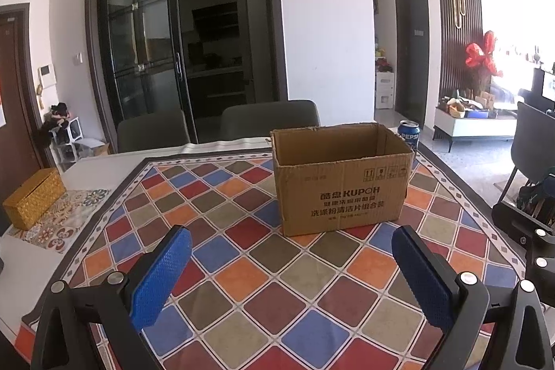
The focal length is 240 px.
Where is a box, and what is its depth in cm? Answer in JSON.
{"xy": [342, 178], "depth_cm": 37.2}
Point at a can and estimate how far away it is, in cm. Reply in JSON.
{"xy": [408, 132], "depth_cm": 58.9}
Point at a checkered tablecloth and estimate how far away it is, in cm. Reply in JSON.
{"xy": [255, 269], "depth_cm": 36.3}
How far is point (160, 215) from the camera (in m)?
0.495
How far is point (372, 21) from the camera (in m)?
1.355
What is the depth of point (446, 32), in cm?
196.9
